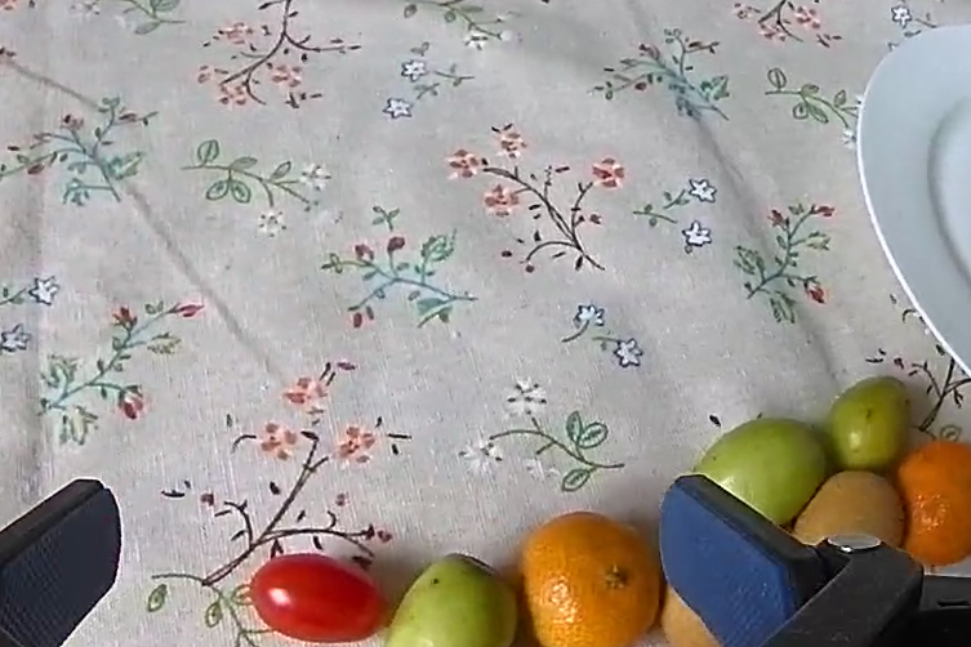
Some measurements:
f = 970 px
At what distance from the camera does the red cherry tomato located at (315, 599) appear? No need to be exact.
Looks like 205 mm.
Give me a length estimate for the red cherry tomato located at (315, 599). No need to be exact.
Best guess, 30 mm.
